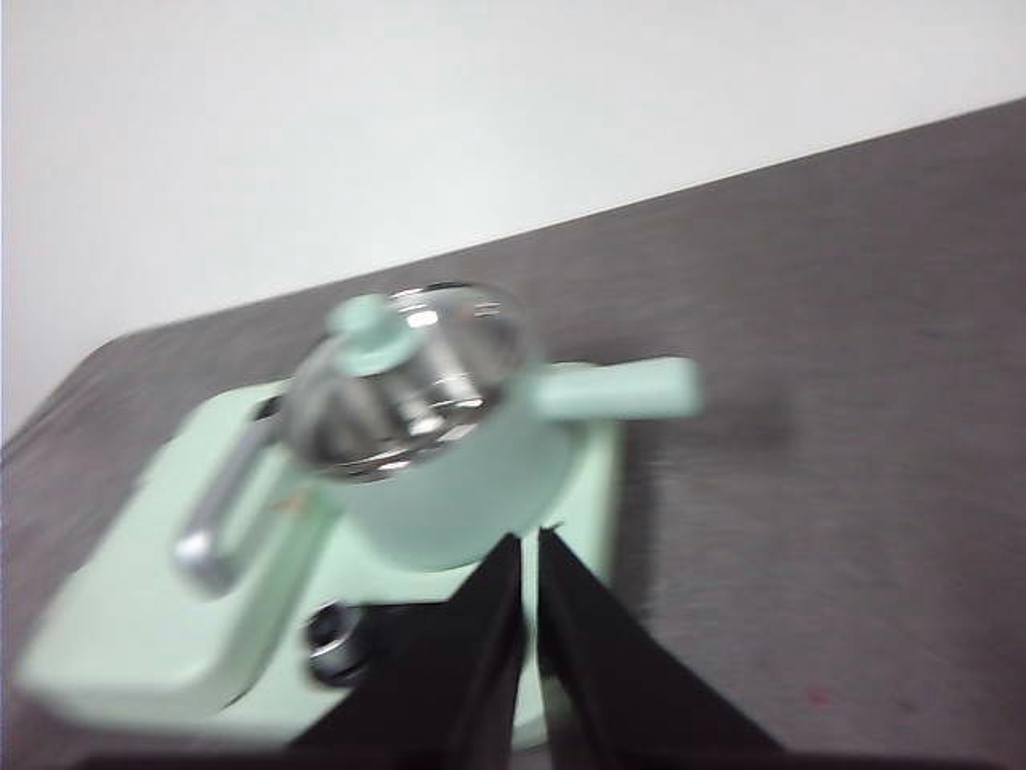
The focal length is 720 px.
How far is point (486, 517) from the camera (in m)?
0.386
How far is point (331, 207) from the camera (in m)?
0.842
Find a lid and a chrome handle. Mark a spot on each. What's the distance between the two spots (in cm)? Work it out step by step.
Lid: at (414, 364), depth ≈ 40.2 cm
Chrome handle: at (201, 557), depth ≈ 39.6 cm
Offset in the image plane ≈ 15.6 cm
Depth offset = 40.2 − 39.6 = 0.6 cm
Distance = √(offset in the image plane² + depth offset²) = √(15.6² + 0.6²) = 15.6 cm
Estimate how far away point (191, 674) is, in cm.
38.0
